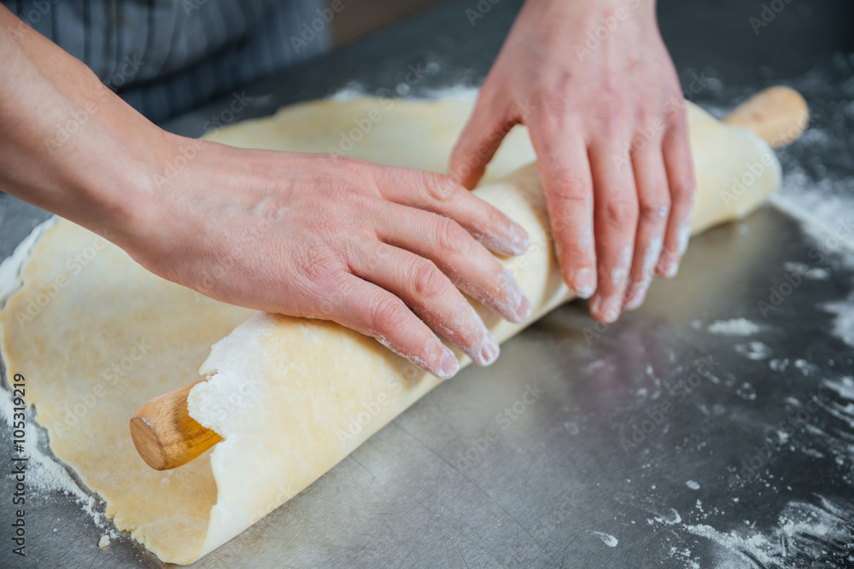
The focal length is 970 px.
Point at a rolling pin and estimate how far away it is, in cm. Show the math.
Location: (191, 440)
Opposite edges: (135, 445), (801, 97)
Apparent size = sqrt((801 - 135)^2 + (445 - 97)^2) = 751 px
Real size: about 34.4 cm
Distance from the camera = focal length * real size / apparent size = 970 * 34.4 / 751 = 44.4 cm
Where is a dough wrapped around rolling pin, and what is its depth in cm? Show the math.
Location: (363, 380)
Opposite edges: (213, 453), (756, 137)
Apparent size = sqrt((756 - 213)^2 + (453 - 137)^2) = 628 px
Real size: about 30.7 cm
Distance from the camera = focal length * real size / apparent size = 970 * 30.7 / 628 = 47.4 cm
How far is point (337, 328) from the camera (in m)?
0.48
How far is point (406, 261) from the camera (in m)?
0.47
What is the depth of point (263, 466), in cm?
45.6
